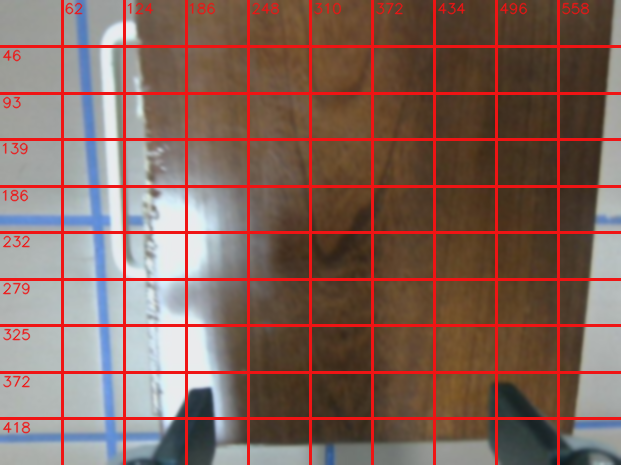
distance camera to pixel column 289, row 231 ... 258 mm.
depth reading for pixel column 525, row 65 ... 251 mm.
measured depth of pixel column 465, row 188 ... 260 mm.
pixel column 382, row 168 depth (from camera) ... 255 mm.
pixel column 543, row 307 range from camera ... 274 mm.
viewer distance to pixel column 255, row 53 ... 242 mm.
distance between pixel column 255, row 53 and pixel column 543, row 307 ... 224 mm.
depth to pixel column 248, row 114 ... 247 mm.
